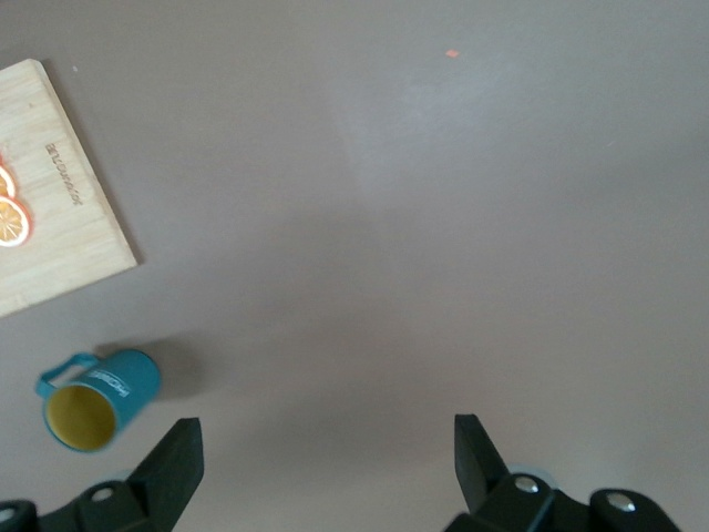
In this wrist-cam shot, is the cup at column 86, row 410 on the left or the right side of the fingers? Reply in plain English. The cup at column 86, row 410 is positioned to the gripper's left.
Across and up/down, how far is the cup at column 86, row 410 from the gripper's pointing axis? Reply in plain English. To center the cup at column 86, row 410 on the tool axis, the gripper moves 0.291 meters left and 0.137 meters down.
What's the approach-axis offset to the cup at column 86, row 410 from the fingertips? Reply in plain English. The approach depth from the fingertips to the cup at column 86, row 410 is about 0.303 meters.
